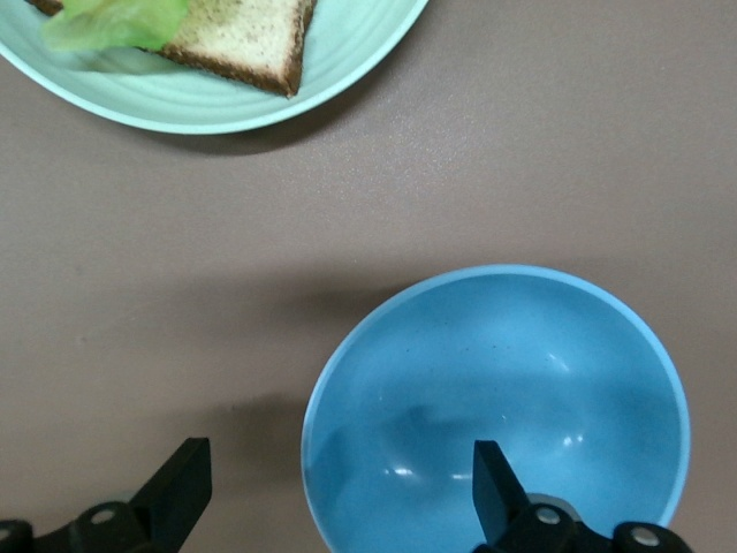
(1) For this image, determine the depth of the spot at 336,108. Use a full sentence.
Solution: The range from the camera to the spot at 336,108 is 18.9 cm.
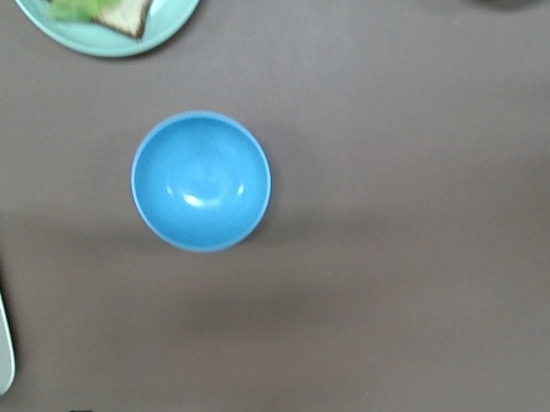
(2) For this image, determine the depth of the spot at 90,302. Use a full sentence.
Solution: The range from the camera to the spot at 90,302 is 54.0 cm.
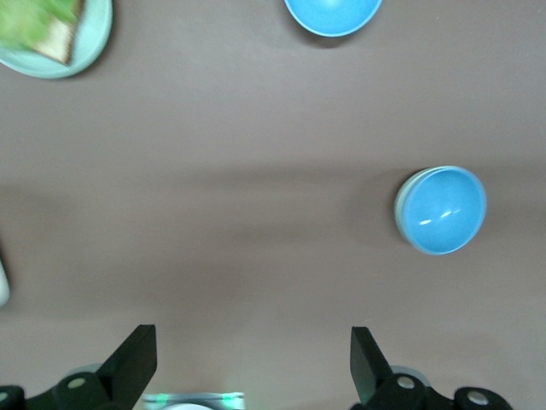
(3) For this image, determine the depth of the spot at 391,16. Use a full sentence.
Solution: The range from the camera to the spot at 391,16 is 47.3 cm.
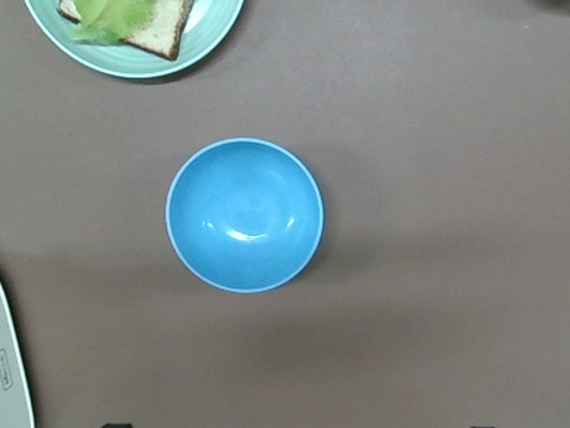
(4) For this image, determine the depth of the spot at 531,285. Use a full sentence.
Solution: The range from the camera to the spot at 531,285 is 53.2 cm.
